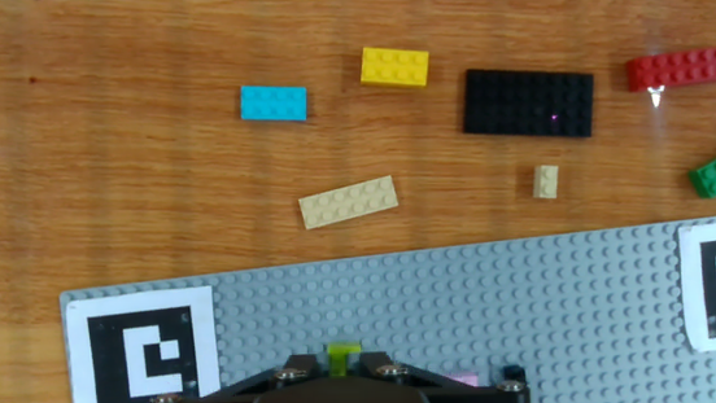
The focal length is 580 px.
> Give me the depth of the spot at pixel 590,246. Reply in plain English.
The camera is separated from the spot at pixel 590,246 by 303 millimetres.
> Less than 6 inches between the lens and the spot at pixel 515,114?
no
